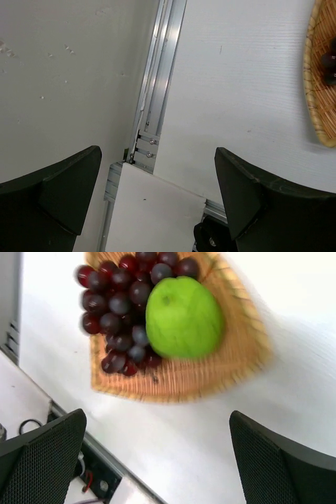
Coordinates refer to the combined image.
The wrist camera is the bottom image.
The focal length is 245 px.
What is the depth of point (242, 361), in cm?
23.1
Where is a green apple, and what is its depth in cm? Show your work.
Location: (185, 317)
Edge pixels: (182, 358), (187, 276)
Span in the image = √((187 - 182)² + (358 - 276)²) = 82 px
Real span ≈ 6.9 cm
Distance = focal length · real span / span in the image = 245 · 6.9 / 82 = 20.6 cm
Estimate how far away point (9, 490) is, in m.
0.08
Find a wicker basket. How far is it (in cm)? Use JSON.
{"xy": [205, 376], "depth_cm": 26.5}
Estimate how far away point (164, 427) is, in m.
0.34
